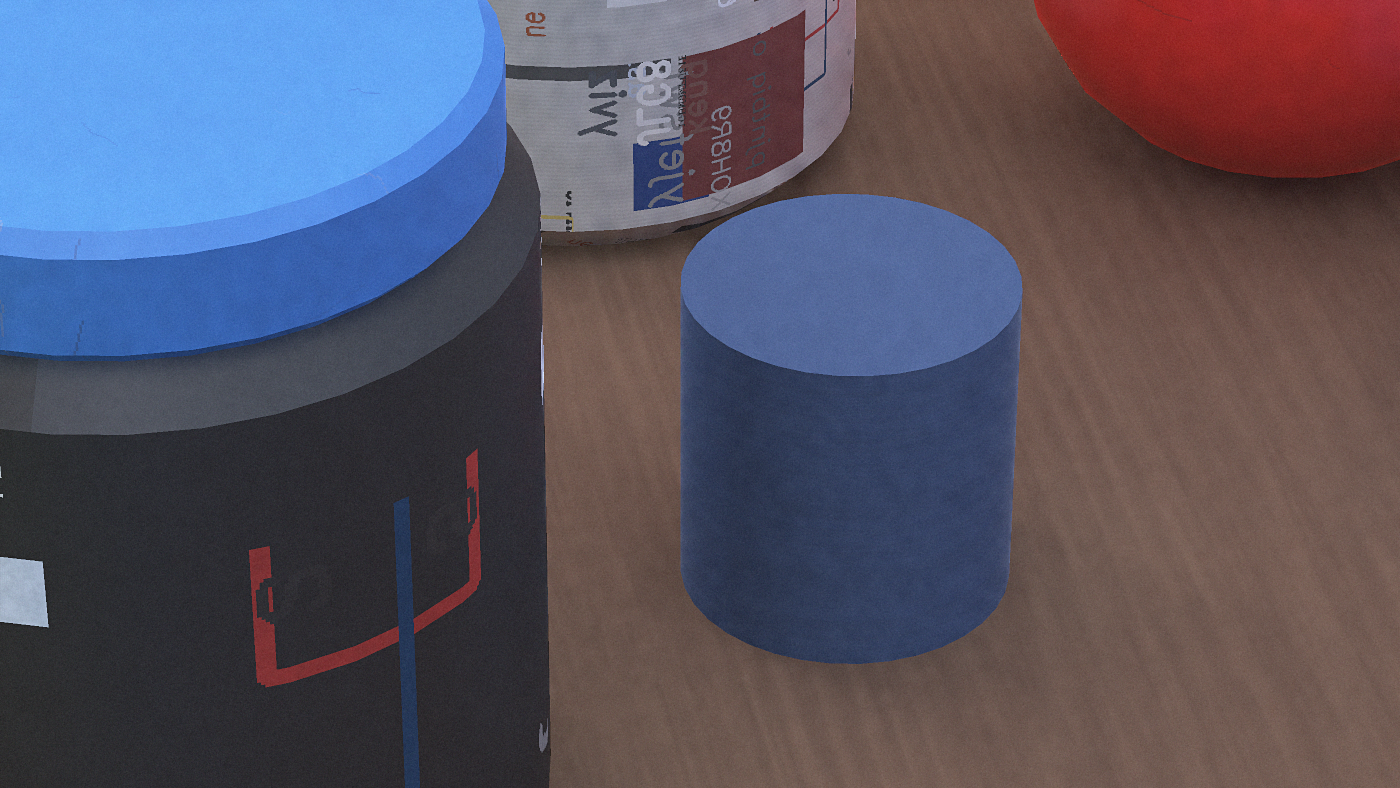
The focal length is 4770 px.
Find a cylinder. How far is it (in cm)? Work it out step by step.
Position in the image: (848, 426)
Edge pixels: (852, 194), (852, 663)
Apparent size = 663 - 194 = 469 px
Physical size: about 5.7 cm
Distance = focal length * physical size / apparent size = 4770 * 5.7 / 469 = 58.0 cm
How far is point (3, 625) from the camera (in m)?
0.48
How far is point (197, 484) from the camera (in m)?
0.47
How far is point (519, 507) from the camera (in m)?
0.51
